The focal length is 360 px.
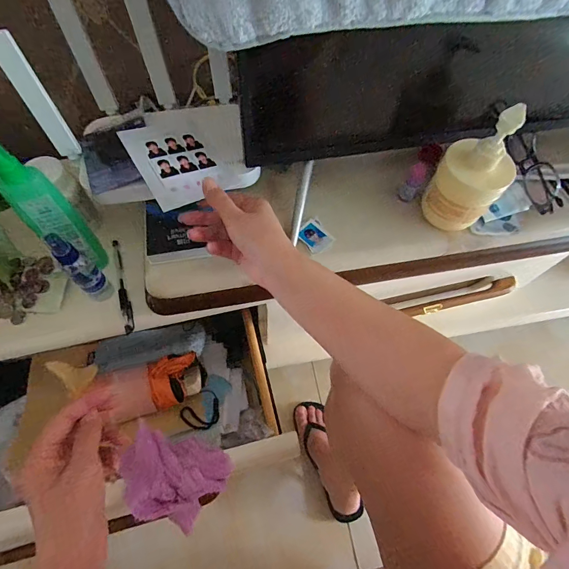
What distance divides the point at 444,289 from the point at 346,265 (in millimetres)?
267

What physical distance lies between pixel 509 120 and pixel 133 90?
487 mm

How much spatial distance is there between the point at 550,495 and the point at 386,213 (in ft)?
1.207

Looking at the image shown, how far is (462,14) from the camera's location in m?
0.290

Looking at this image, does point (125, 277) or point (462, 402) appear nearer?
point (462, 402)

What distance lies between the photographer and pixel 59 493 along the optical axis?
0.918 ft

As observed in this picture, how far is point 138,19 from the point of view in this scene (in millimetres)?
386

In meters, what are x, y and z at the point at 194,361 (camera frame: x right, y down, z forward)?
(-0.138, 0.118, 0.547)

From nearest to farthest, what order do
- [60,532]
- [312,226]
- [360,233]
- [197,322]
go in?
1. [60,532]
2. [312,226]
3. [360,233]
4. [197,322]

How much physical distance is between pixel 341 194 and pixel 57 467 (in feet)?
1.509

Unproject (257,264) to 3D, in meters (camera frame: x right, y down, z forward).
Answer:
(-0.027, -0.020, 0.360)

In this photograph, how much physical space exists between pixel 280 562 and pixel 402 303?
58.8cm

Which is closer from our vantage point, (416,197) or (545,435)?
(545,435)

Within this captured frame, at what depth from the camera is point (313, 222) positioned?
46.2cm

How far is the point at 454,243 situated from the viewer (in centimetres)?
47.1

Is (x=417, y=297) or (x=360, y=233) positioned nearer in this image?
(x=360, y=233)

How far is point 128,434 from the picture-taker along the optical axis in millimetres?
426

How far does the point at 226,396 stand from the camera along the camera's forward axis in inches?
22.38

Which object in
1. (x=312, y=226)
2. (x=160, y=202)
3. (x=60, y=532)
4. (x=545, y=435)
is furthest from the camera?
(x=312, y=226)

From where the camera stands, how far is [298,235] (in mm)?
446

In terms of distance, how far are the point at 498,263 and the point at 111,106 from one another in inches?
25.24

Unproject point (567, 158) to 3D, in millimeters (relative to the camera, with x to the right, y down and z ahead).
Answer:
(437, -195, 551)

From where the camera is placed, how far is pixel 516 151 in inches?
19.54
